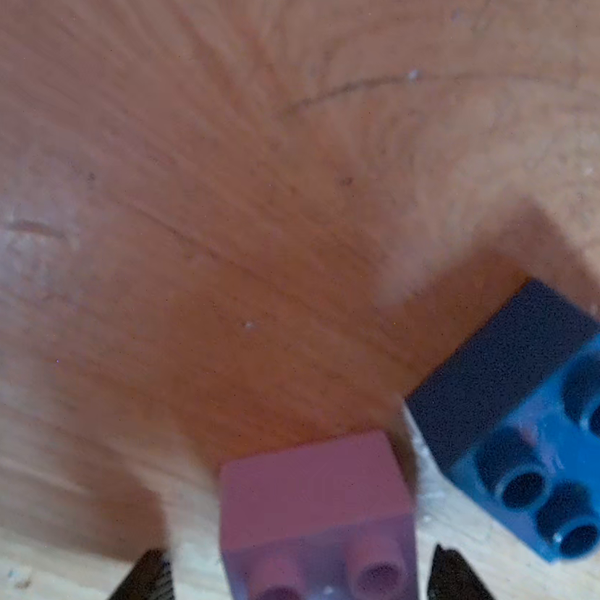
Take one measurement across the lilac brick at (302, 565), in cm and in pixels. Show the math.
True size ≈ 3.0 cm
Opposite edges: (228, 582), (415, 541)
Size in the image = √((415 - 228)² + (582 - 541)²) = 191 px
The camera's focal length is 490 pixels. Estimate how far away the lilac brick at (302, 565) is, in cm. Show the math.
Depth = focal length × true size / size in the image = 490 × 3.0 / 191 = 7.7 cm
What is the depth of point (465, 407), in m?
0.080
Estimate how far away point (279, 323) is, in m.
0.083
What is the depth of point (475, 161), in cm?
7.7
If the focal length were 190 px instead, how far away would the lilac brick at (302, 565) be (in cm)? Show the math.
Depth = focal length × true size / size in the image = 190 × 3.0 / 191 = 3.0 cm
